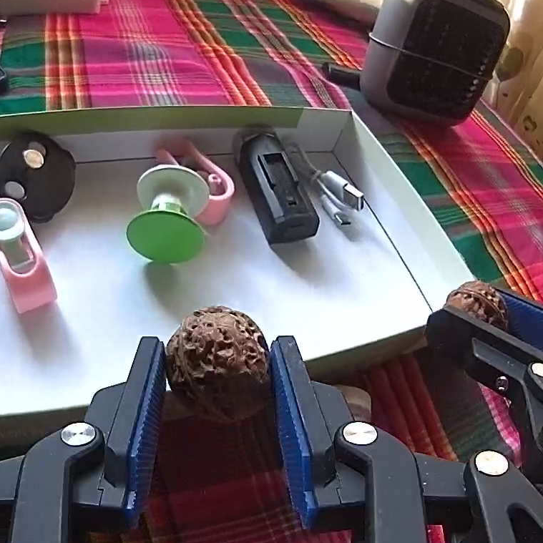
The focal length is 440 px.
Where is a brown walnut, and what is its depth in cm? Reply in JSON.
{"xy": [217, 372], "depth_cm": 10.4}
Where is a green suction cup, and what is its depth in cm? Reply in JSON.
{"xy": [165, 231], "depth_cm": 18.3}
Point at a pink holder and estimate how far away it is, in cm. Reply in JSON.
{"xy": [24, 267], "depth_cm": 15.8}
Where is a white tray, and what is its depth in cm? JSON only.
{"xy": [146, 317], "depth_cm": 18.0}
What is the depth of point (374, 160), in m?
0.247
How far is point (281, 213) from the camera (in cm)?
21.2
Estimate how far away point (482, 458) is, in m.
0.064
